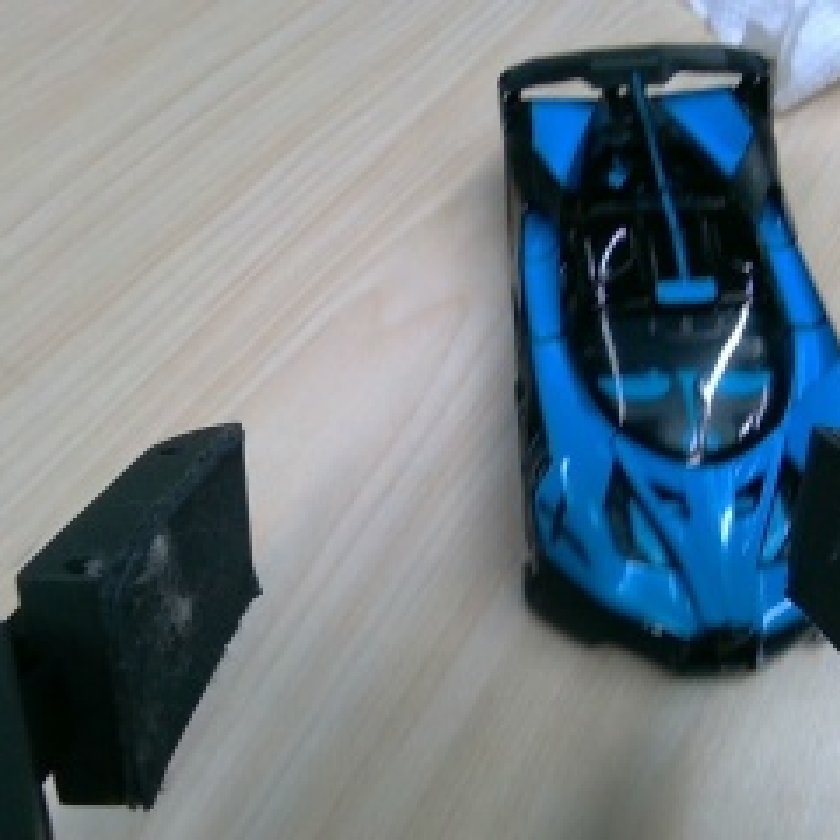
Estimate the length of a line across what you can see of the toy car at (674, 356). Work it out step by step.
Real span ~ 6.4 cm
Endpoints: (518, 364), (836, 348)
Span in pixels = sqrt((836 - 518)**2 + (364 - 348)**2) = 318 px
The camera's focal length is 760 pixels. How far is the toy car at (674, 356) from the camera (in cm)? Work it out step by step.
Depth = focal length * real span / span in pixels = 760 * 6.4 / 318 = 15.3 cm
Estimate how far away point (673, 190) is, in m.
0.171
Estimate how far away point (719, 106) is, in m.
0.184
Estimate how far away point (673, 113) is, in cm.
18.3
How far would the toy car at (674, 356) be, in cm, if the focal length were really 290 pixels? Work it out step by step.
Depth = focal length * real span / span in pixels = 290 * 6.4 / 318 = 5.8 cm
